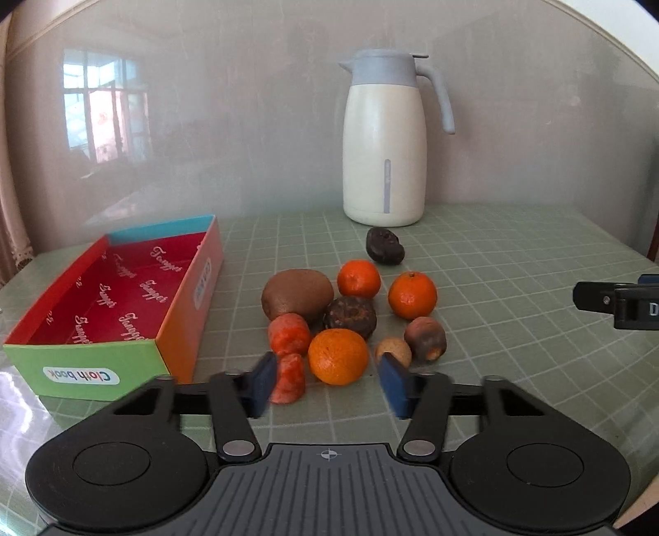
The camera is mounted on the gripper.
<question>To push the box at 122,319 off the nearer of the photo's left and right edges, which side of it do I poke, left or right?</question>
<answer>Right</answer>
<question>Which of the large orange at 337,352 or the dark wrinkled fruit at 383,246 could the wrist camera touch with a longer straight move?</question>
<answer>The dark wrinkled fruit</answer>
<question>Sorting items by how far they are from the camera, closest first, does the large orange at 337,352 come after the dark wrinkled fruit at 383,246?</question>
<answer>No</answer>
